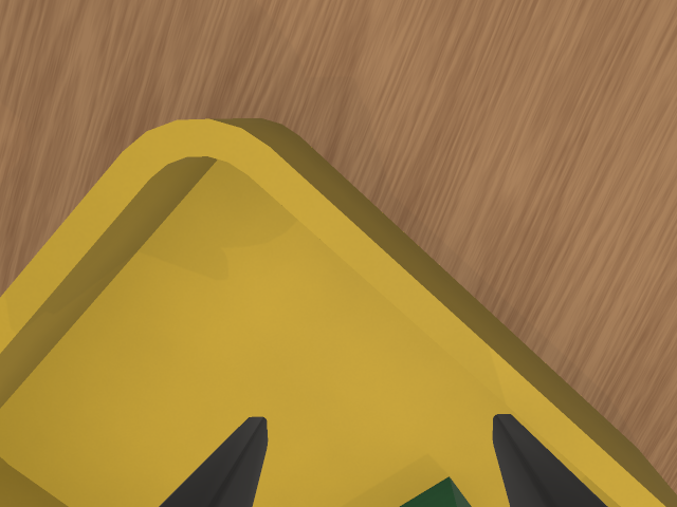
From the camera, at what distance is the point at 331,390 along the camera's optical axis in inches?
7.59

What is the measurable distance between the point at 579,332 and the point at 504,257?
0.04 m

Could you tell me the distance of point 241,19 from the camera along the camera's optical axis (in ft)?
0.56

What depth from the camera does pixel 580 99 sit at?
172 mm

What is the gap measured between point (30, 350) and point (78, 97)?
7.4cm

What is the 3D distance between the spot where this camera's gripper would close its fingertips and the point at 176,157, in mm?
72

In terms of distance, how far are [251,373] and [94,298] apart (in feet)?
0.17

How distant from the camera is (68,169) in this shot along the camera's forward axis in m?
0.18

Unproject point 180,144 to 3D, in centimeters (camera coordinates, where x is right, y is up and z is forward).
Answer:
(-3.1, 2.2, 11.8)

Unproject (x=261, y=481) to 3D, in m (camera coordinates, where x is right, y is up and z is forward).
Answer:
(-0.026, -0.078, 0.201)

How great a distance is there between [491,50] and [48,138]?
13.4 cm

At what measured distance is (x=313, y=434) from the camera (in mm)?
197

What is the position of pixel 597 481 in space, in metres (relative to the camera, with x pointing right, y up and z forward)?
(0.060, -0.053, 0.132)

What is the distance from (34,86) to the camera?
0.18m

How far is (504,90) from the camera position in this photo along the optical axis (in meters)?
0.17

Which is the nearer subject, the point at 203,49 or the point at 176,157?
the point at 176,157

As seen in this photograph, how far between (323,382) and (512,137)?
99mm

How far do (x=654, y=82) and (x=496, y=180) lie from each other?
5.5cm

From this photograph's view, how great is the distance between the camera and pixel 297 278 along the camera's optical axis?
0.605ft

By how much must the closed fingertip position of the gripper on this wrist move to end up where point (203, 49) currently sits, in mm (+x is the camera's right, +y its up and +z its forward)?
(-48, 99, 43)

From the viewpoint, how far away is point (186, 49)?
173mm
